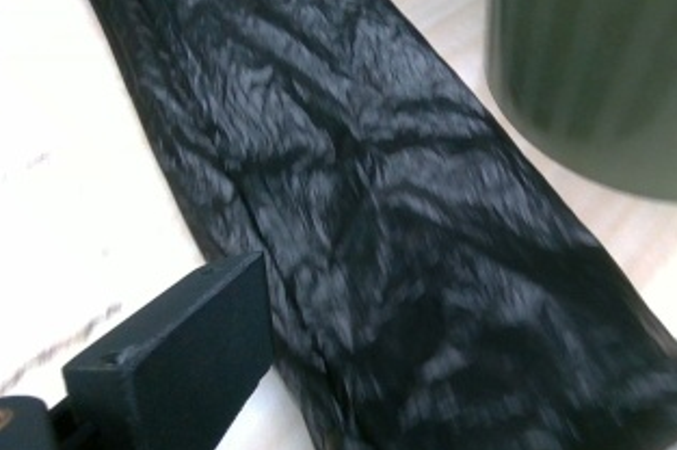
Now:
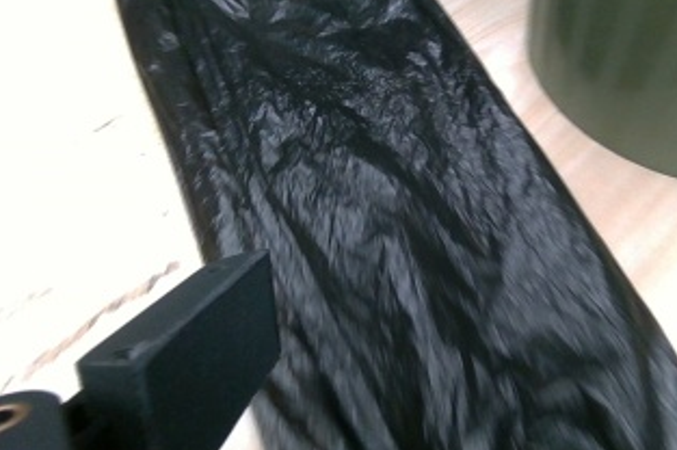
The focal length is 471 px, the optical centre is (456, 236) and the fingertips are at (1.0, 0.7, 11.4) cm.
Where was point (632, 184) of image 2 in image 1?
[595, 206]
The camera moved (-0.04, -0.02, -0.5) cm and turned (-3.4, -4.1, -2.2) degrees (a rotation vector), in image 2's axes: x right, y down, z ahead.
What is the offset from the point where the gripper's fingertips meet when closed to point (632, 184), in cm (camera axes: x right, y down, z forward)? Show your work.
Same point in image 1: (595, 206)
Lens distortion: small
With the camera's turn undone = (595, 206) rotated by (3.4, 4.1, 2.2) degrees = (635, 183)
Parallax in x = 635 - 632 = 3 px, too small to triangulate
Estimated depth ≈ 19.2 cm
Right of the camera = (x - centre x) · depth / focal length = (632 - 456) · 19.2 / 471 = 7.2 cm
Down from the camera = (y - centre y) · depth / focal length = (184 - 236) · 19.2 / 471 = -2.1 cm
From the fingertips = (right, down, depth) - fingertips = (7.2, -2.1, 19.2) - (1.0, 0.7, 11.4) = (6.2, -2.8, 7.8) cm
Would closing now pinch that exact spot? no
